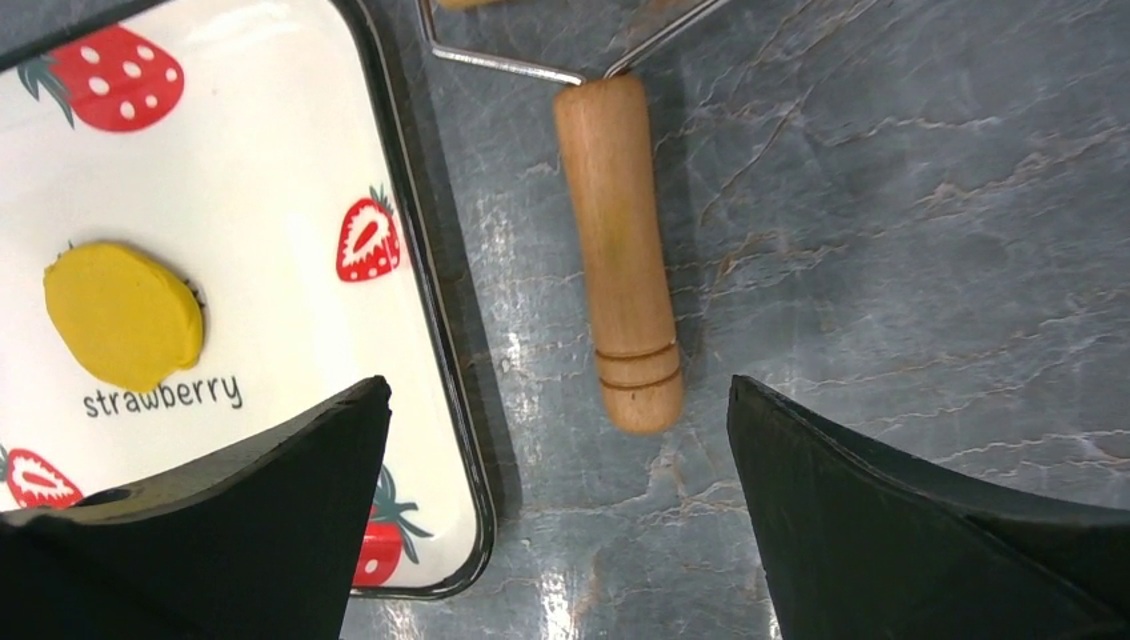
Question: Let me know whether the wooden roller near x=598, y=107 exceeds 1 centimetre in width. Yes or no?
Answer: Yes

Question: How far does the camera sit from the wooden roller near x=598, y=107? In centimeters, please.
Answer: Maybe 16.5 centimetres.

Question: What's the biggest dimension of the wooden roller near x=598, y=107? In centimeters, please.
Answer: Somewhere around 11.2 centimetres.

